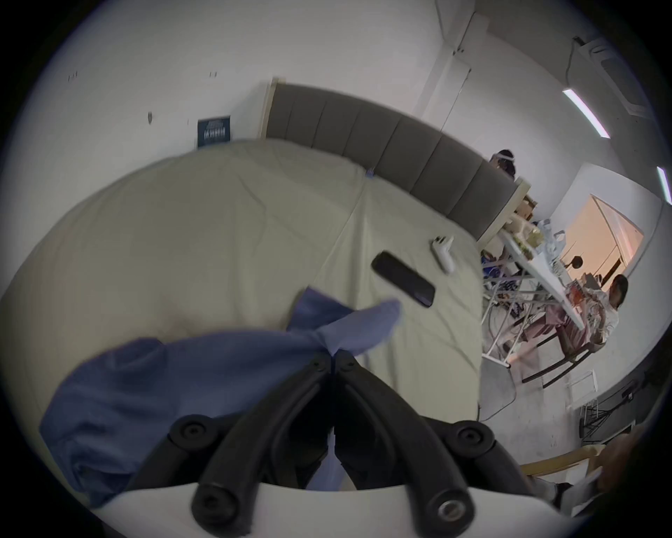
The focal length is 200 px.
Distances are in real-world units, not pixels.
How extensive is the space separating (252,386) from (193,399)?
0.224ft

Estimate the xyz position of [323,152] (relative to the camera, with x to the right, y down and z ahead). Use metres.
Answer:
(-0.052, -0.483, 0.726)

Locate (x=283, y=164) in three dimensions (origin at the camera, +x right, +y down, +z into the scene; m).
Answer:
(-0.176, -0.350, 0.583)

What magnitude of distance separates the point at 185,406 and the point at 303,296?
21.3 cm

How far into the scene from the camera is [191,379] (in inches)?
5.94

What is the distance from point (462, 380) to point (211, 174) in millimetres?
763

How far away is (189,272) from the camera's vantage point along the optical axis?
249mm

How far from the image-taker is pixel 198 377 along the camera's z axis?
0.155m

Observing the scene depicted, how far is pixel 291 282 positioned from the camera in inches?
11.82

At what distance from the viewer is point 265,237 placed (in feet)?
1.136

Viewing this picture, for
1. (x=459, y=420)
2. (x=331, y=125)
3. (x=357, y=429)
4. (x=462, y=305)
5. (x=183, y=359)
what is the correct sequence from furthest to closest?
(x=331, y=125) → (x=462, y=305) → (x=459, y=420) → (x=183, y=359) → (x=357, y=429)

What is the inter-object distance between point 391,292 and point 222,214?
1.213ft

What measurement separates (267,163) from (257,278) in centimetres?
47.1

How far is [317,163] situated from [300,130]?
0.279m

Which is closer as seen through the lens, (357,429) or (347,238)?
(357,429)

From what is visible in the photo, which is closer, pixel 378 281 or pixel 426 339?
pixel 426 339

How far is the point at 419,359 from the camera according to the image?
28.0 cm

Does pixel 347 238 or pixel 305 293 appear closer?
pixel 305 293

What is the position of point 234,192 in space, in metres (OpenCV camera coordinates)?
(-0.244, -0.184, 0.412)

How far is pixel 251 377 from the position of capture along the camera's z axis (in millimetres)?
170

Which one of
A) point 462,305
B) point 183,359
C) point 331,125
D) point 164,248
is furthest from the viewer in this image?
point 331,125

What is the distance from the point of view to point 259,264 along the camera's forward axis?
0.994ft

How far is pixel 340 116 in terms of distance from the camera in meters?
0.630
